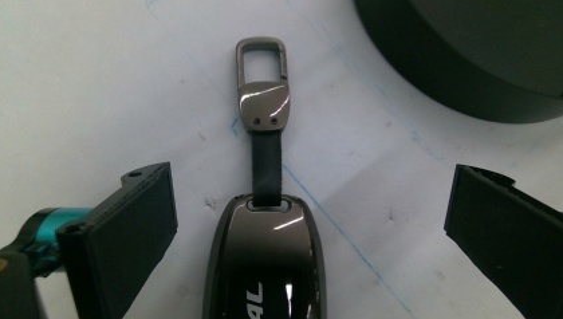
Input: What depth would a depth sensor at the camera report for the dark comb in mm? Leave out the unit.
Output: not in frame
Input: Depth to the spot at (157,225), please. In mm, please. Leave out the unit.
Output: 82
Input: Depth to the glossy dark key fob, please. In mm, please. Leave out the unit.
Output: 98
